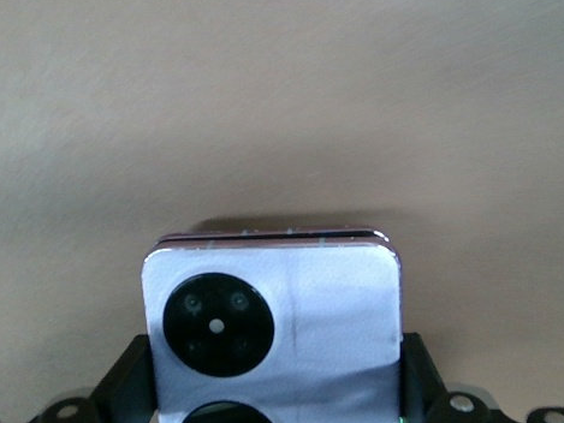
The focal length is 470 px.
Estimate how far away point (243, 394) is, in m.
0.129
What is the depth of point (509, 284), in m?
0.153
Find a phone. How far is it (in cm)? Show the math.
Pixel: (275, 331)
Edges: (152, 349), (399, 344)
Apparent span = sqrt((399 - 152)^2 + (349 - 344)^2) = 247 px
Physical span ≈ 6.8 cm
Depth = focal length * physical span / apparent span = 470 * 6.8 / 247 = 12.9 cm
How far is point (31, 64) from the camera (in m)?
0.143
